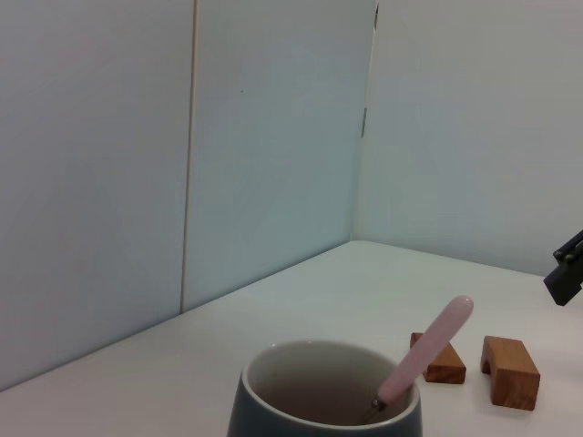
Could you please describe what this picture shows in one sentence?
A dark cup with a pale inside holds a pink-handled utensil on a white surface, with two brown wooden blocks behind it, pale panels around, and part of a black object at the right edge.
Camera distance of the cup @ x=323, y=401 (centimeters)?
27.1cm
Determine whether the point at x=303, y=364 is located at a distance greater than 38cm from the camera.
no
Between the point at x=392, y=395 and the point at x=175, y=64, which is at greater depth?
the point at x=175, y=64
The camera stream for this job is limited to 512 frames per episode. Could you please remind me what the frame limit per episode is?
512 frames
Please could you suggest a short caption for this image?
Pink-handled utensil in a dark cup
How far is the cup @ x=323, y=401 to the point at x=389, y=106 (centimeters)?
60.6cm
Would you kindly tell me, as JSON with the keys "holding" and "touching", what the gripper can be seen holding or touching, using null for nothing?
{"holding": null, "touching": null}
